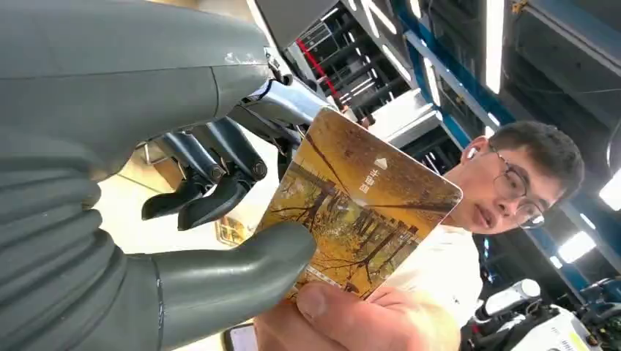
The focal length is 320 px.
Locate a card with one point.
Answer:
(359, 208)

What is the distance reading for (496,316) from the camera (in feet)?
5.157

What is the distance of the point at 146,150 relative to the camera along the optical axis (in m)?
0.465

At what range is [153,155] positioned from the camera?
0.472m
